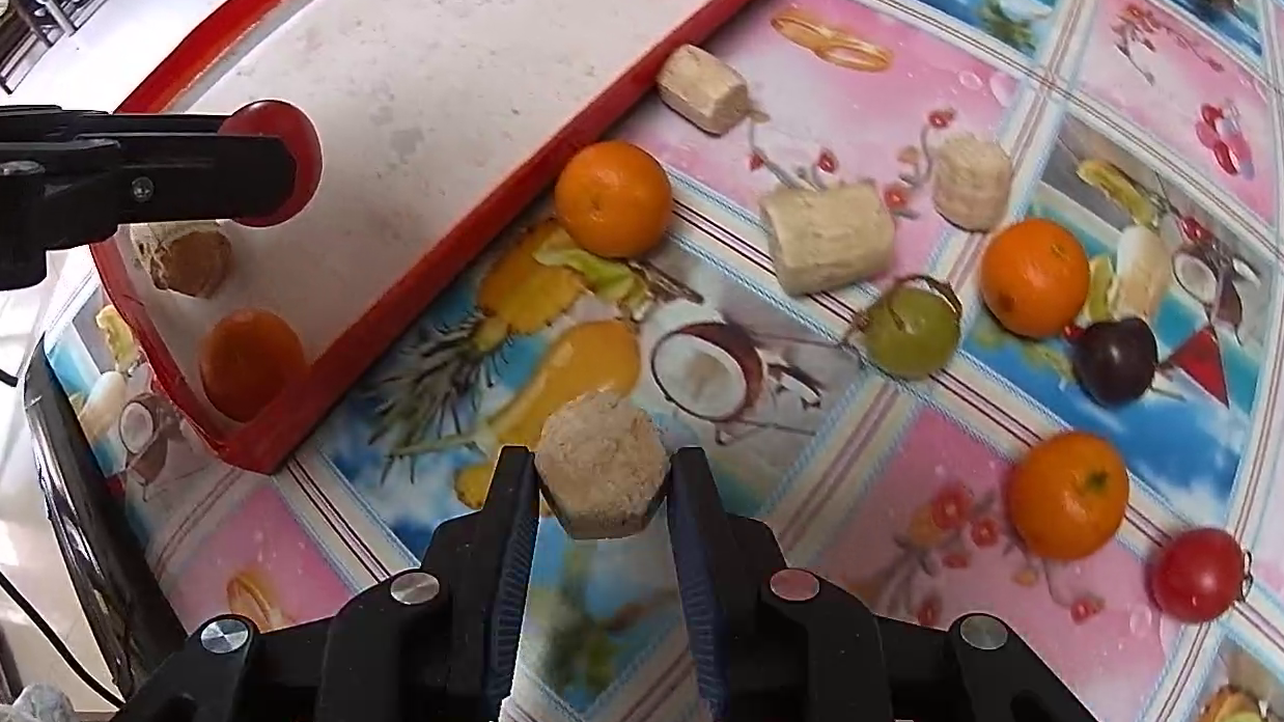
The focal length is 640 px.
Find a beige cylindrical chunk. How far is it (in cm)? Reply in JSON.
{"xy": [602, 470], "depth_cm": 11.1}
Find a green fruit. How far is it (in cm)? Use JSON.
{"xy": [912, 330], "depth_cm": 15.4}
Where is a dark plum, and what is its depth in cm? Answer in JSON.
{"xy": [1117, 361], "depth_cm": 14.0}
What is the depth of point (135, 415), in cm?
20.5
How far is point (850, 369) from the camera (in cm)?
17.4
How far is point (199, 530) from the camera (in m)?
0.178
